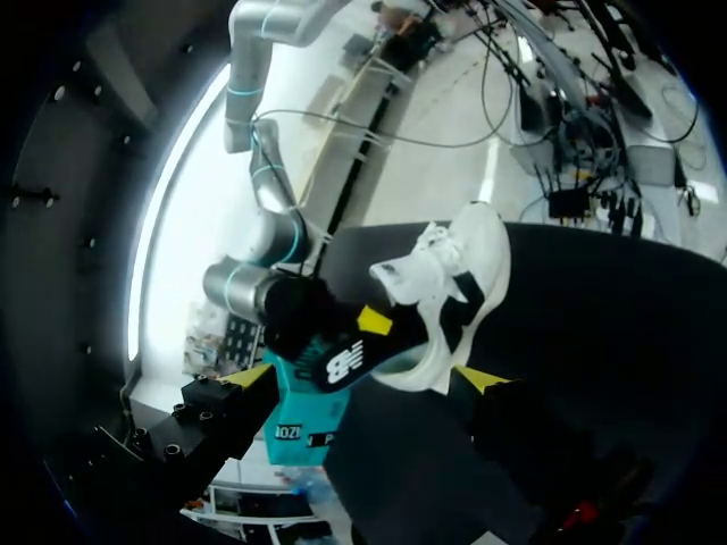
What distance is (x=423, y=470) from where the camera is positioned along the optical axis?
11.30 inches

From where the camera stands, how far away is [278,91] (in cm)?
254.1

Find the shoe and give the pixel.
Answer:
(460, 267)

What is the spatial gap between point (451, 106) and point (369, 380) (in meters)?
2.439

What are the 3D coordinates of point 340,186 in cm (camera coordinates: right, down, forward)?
(-34.7, -131.7, 326.2)

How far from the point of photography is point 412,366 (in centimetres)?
30.1

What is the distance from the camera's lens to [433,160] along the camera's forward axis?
1.838m

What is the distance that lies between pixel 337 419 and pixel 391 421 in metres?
0.193

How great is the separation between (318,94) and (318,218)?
1.987 m

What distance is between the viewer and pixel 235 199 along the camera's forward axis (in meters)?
2.632

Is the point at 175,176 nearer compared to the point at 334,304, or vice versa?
the point at 334,304

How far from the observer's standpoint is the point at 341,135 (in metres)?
2.864

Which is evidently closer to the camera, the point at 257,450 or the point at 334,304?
the point at 334,304

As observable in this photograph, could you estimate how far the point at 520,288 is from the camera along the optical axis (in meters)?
0.266

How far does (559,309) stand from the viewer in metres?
0.210

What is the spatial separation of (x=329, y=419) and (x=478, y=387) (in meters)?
0.553

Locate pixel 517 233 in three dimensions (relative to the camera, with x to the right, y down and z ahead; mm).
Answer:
(218, -65, 289)

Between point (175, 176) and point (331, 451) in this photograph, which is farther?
point (175, 176)
